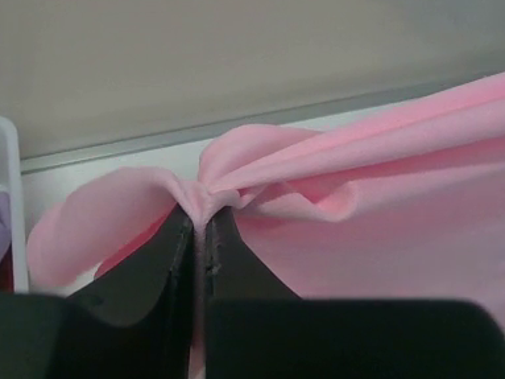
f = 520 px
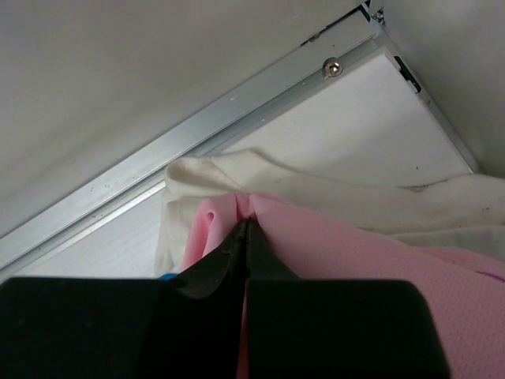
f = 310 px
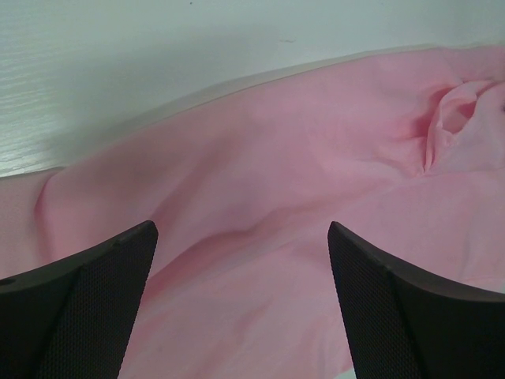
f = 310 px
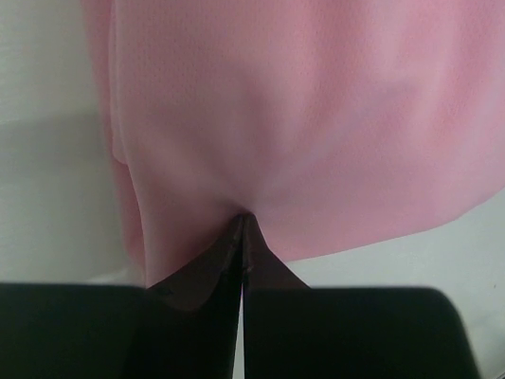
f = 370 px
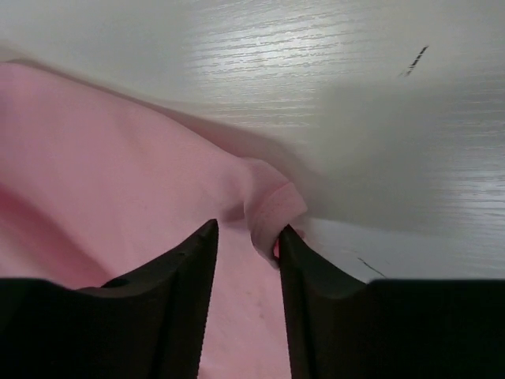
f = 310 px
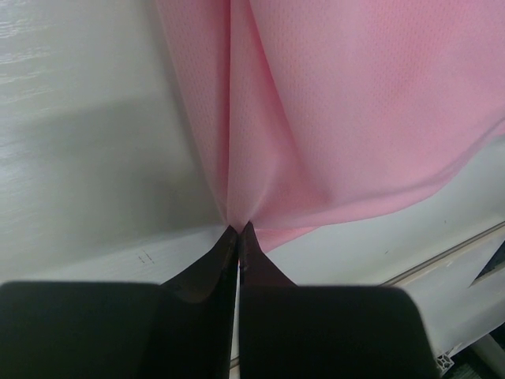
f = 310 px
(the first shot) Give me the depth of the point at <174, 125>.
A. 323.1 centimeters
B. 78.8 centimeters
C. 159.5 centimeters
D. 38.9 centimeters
B. 78.8 centimeters
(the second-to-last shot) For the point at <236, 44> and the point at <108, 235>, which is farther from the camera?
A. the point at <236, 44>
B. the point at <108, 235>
B. the point at <108, 235>
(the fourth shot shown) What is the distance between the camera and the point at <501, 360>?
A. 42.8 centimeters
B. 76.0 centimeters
A. 42.8 centimeters
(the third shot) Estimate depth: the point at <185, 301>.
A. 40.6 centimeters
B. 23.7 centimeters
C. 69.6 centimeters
B. 23.7 centimeters
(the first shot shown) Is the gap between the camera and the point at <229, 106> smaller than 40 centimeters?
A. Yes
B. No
B. No
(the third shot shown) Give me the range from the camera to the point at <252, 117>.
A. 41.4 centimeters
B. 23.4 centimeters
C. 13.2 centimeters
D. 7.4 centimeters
B. 23.4 centimeters
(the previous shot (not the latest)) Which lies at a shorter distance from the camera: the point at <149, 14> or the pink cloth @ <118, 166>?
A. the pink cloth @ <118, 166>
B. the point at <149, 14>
B. the point at <149, 14>
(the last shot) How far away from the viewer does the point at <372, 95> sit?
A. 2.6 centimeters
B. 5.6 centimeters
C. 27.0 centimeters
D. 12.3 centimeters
D. 12.3 centimeters
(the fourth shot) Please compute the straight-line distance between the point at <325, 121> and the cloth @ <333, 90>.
1.1 centimeters
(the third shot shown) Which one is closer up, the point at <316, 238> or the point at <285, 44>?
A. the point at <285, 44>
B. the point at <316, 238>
A. the point at <285, 44>
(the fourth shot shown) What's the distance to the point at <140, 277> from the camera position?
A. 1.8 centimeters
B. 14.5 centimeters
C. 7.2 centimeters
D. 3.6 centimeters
B. 14.5 centimeters
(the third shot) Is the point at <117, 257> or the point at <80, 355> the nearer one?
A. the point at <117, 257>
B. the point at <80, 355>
B. the point at <80, 355>
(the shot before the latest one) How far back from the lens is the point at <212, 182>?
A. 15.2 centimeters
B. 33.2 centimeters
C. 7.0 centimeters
A. 15.2 centimeters
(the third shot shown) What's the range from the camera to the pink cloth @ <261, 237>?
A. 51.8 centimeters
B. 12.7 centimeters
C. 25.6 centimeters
C. 25.6 centimeters
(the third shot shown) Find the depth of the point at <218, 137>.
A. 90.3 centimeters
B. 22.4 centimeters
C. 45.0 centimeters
B. 22.4 centimeters
